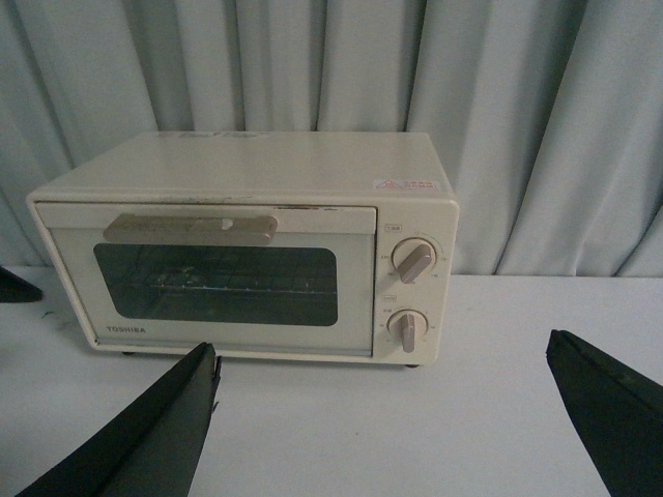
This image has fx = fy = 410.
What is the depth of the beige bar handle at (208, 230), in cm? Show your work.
Physical size ~ 13.3 cm
Opposite edges: (106, 229), (275, 231)
Apparent size = sqrt((275 - 106)**2 + (231 - 229)**2) = 169 px
Distance from the camera = focal length * physical size / apparent size = 410 * 13.3 / 169 = 32.3 cm
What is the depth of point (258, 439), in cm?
37.3
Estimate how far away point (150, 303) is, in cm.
40.4
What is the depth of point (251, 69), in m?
0.45
